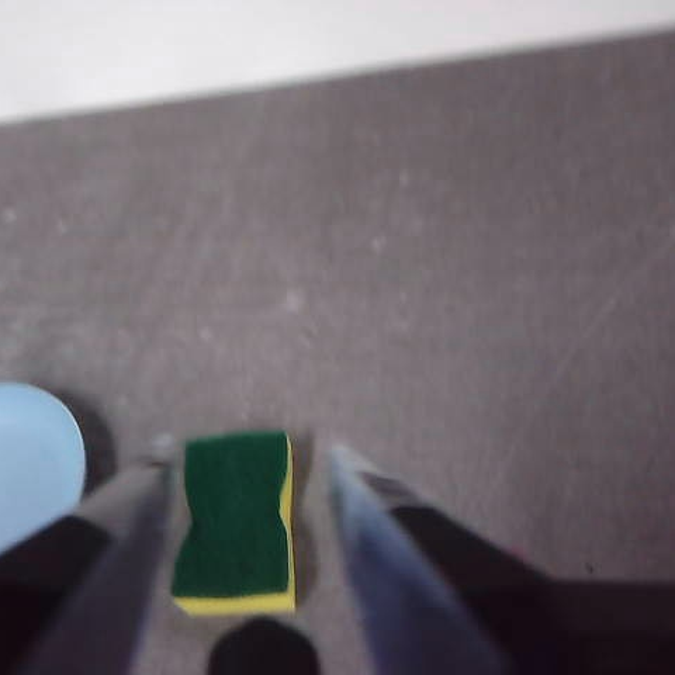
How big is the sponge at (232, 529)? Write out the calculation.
True size ≈ 10.2 cm
Edges: (230, 435), (234, 612)
Size in pixels = √((234 - 230)² + (612 - 435)²) = 177 px
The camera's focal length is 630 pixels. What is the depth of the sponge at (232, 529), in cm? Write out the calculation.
Distance = focal length · true size / size in pixels = 630 · 10.2 / 177 = 36.3 cm
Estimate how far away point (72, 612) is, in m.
0.08
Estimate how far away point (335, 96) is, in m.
0.68
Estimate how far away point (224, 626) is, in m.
0.37
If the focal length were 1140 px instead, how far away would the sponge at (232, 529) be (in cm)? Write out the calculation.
Distance = focal length · true size / size in pixels = 1140 · 10.2 / 177 = 65.7 cm
